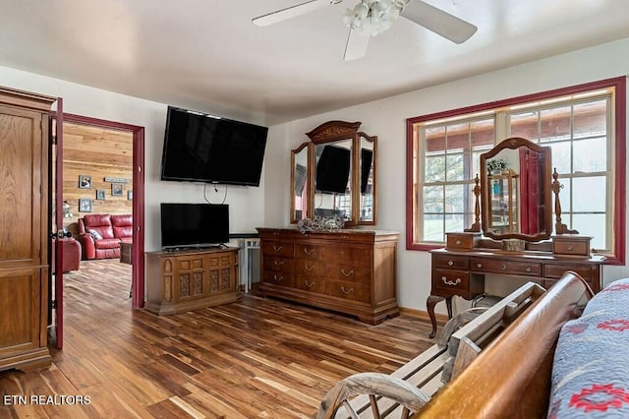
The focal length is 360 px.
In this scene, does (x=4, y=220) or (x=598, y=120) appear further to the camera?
(x=598, y=120)

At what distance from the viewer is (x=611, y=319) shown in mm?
1017

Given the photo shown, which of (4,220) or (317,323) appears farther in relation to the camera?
(317,323)

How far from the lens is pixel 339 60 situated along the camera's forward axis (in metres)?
3.22

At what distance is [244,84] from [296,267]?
7.24ft

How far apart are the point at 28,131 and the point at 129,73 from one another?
3.92 ft

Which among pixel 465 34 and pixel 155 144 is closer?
pixel 465 34

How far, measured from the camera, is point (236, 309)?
4.28 metres

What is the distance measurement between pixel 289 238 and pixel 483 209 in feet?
7.34

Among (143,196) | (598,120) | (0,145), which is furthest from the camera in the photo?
(143,196)

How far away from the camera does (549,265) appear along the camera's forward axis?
273 centimetres

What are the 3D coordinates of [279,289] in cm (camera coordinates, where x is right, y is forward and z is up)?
(-45, 460, -103)

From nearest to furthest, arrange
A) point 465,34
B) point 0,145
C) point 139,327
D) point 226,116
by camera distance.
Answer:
point 465,34 < point 0,145 < point 139,327 < point 226,116

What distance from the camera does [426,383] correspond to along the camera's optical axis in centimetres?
145

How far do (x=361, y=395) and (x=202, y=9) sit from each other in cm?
249

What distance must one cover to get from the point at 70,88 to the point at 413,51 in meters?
3.50

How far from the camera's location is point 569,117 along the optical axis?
3133mm

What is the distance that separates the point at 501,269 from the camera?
2957 millimetres

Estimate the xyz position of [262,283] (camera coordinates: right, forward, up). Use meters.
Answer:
(-0.70, 4.82, -1.00)

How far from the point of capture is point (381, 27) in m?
1.61

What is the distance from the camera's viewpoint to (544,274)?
108 inches

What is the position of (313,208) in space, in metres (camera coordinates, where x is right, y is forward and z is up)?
(-0.02, 4.88, 0.02)

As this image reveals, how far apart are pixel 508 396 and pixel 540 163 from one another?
309cm
